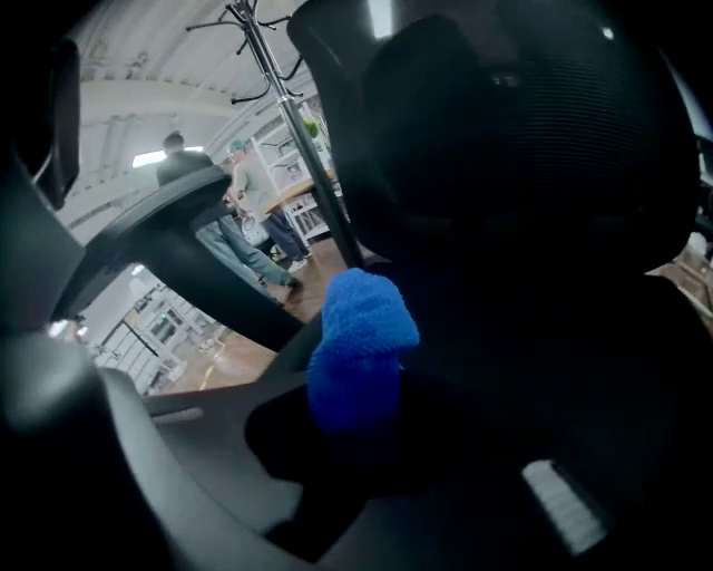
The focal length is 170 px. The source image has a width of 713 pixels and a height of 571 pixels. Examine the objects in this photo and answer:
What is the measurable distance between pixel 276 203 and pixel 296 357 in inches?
29.22

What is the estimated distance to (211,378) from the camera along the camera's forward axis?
1055mm

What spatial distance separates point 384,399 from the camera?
0.211 feet

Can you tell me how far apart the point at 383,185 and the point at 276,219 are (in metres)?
1.89

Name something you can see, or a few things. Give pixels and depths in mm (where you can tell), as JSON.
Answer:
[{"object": "cloth", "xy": [358, 345], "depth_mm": 65}, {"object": "coat stand", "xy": [280, 89]}]

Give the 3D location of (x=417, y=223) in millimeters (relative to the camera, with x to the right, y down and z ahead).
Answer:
(78, -78, 207)

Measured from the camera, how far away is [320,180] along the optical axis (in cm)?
44.9

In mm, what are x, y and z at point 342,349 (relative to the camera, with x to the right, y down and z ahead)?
(-6, 27, 65)

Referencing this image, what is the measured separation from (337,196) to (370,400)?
0.54 m

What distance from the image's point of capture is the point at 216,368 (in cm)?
113.1

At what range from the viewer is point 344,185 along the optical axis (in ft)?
0.68

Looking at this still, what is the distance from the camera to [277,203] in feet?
2.25

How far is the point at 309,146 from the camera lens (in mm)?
394

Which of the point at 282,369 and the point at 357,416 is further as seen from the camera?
the point at 282,369

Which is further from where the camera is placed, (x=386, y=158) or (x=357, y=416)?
(x=386, y=158)

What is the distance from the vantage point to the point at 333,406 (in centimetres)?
6.3

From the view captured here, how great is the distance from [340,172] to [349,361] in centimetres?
21.9
